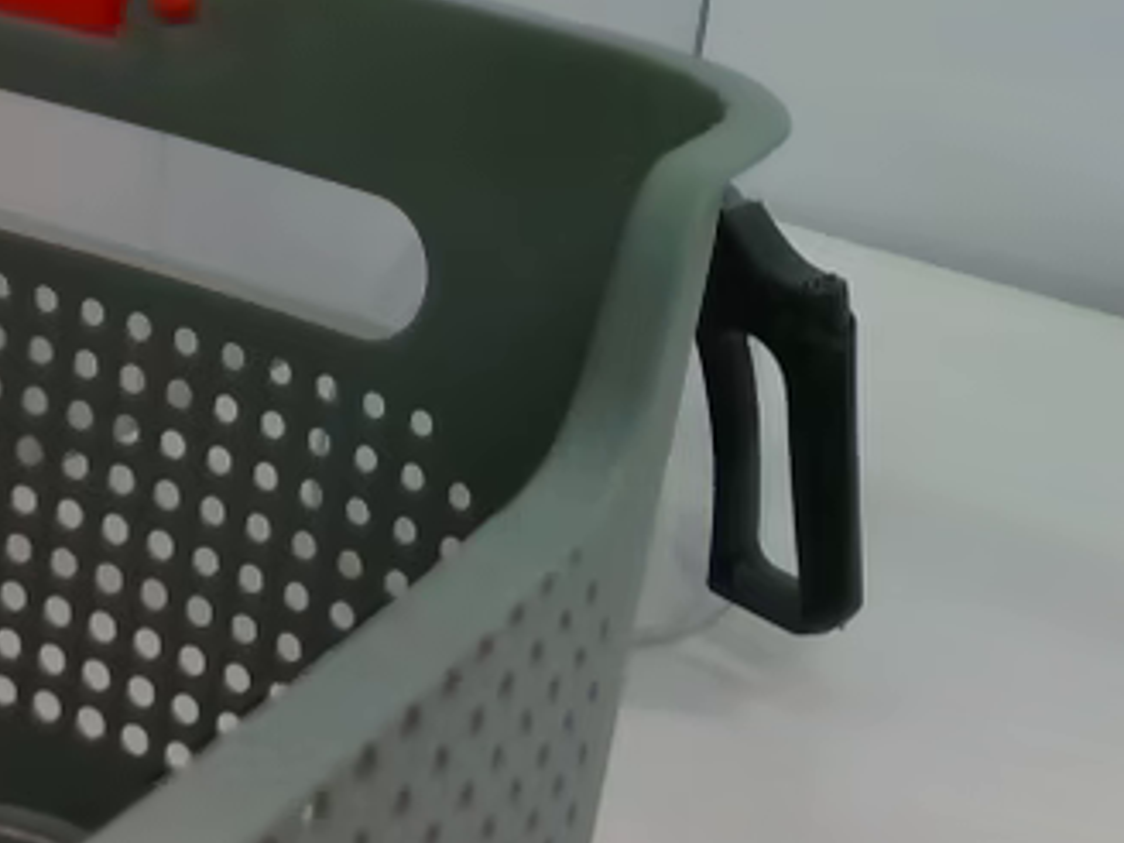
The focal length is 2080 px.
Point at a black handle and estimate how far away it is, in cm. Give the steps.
Pixel: (765, 299)
Endpoints: (774, 219), (786, 627)
Size in the image = √((786 - 774)² + (627 - 219)²) = 408 px
Real size ≈ 10.3 cm
Depth = focal length × real size / size in the image = 2080 × 10.3 / 408 = 52.5 cm
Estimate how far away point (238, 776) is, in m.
0.185
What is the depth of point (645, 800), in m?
0.479
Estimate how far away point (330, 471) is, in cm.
37.1
